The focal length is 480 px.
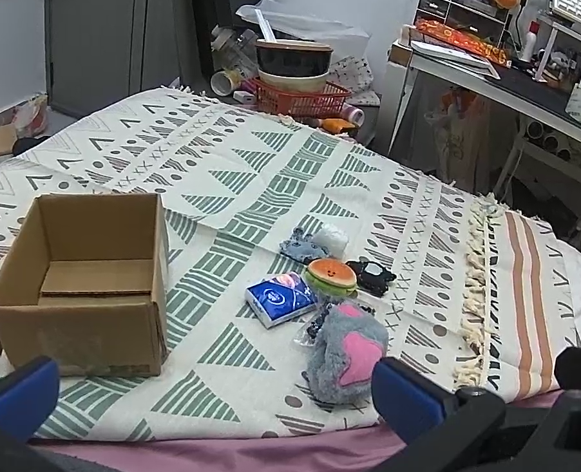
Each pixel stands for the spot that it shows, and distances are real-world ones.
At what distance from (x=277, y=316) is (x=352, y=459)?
17.5 centimetres

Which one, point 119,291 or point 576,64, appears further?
point 576,64

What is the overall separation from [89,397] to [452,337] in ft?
1.373

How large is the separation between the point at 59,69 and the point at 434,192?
1.604 metres

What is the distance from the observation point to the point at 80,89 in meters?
1.731

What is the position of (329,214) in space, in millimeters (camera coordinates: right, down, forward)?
(59, -33, 727)

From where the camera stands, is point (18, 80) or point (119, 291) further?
point (18, 80)

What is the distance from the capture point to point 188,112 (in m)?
0.918

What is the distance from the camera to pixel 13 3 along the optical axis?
4.618 feet

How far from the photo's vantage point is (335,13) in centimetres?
124.6

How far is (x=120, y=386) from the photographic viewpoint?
0.412 metres

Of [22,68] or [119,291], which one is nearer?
[119,291]

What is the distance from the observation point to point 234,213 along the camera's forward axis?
684 millimetres

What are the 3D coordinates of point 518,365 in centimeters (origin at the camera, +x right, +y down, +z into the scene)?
(28.8, 15.5, 53.3)

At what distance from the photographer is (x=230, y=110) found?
0.951 m

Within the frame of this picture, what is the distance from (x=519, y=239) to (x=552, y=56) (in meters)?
0.480

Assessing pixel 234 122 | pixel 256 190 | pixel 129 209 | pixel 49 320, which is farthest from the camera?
pixel 234 122

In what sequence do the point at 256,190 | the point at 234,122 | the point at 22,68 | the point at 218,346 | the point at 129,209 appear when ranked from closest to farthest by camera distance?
the point at 218,346, the point at 129,209, the point at 256,190, the point at 234,122, the point at 22,68

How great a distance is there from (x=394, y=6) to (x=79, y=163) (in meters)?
0.927

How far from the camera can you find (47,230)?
0.528 m

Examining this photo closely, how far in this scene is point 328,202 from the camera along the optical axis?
750 mm

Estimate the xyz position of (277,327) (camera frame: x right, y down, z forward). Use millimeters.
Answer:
(-13, 101, 529)

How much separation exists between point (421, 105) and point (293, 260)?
0.835 meters
